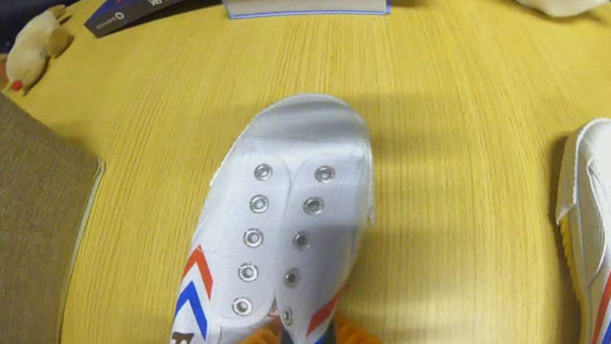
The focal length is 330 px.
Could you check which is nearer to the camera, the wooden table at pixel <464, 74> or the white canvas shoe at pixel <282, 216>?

white canvas shoe

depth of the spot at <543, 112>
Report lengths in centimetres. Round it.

20

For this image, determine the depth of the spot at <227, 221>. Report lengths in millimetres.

160

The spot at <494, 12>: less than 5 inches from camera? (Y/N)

N

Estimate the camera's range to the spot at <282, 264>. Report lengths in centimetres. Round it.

14

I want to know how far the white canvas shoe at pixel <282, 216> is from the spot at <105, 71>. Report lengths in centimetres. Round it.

34

